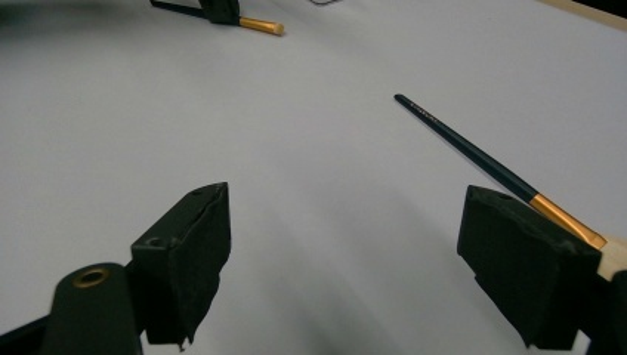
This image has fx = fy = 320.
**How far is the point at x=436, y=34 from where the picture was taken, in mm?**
Roughly 287 mm.

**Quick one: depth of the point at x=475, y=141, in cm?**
Roughly 20.3 cm.

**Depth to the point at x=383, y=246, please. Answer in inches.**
Roughly 6.3 in.

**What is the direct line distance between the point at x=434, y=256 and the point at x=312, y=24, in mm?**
Roughly 241 mm.

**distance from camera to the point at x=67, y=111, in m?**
Roughly 0.228 m.

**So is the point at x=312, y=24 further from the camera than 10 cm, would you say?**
Yes.

